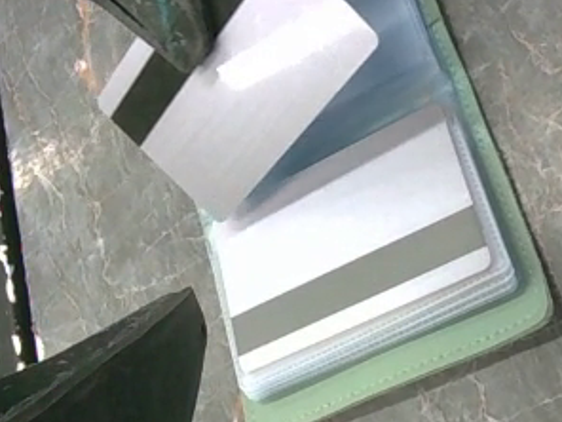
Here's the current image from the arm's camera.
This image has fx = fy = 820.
What distance is the open card holder at <399, 373> from the camera at?
Around 23.1 cm.
What distance is the grey striped card at <236, 71> from the camera at?
That's 23.4 cm.
which one closer to camera, the point at <452, 198> or the point at <122, 263>?
The closer one is the point at <452, 198>.
